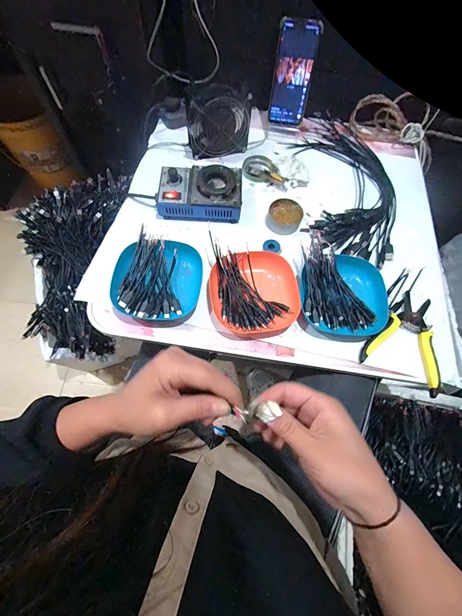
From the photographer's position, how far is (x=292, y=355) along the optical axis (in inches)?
16.84

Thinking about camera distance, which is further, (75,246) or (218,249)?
(75,246)

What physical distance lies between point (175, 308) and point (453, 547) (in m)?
0.712

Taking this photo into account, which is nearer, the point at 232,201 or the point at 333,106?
the point at 232,201

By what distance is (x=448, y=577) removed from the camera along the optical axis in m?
0.210

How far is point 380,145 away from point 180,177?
0.459 meters

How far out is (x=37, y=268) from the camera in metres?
0.776

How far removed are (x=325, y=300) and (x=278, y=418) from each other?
0.260 meters

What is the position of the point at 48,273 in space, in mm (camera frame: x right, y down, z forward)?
(-518, -99, 784)

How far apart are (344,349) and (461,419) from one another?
409 millimetres

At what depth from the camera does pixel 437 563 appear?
0.701 ft

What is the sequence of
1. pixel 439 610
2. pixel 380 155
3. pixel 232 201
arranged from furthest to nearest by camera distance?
1. pixel 380 155
2. pixel 232 201
3. pixel 439 610

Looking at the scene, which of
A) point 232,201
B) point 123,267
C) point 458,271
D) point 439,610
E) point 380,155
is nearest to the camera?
point 439,610

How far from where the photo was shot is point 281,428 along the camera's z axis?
0.236 meters

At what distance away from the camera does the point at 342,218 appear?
521 mm

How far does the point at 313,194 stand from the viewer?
55.6 cm

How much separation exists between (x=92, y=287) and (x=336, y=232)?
44.0 centimetres

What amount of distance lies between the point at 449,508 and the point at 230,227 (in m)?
0.696

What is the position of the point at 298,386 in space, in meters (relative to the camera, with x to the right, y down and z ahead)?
(0.064, 0.075, 0.263)

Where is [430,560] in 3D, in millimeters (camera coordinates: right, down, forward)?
(155, 196, 214)

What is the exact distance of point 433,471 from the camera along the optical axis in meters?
0.560

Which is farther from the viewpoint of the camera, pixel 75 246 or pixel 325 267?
pixel 75 246

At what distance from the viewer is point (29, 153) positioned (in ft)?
3.319
